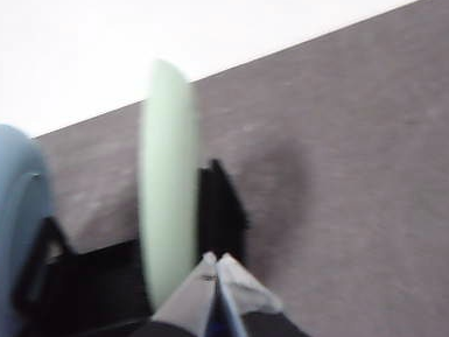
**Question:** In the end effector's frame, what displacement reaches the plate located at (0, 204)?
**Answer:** 0.160 metres to the left; 0.091 metres down; 0.239 metres forward

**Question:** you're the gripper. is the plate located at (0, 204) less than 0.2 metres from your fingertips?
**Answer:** no

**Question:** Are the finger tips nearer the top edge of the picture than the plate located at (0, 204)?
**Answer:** no

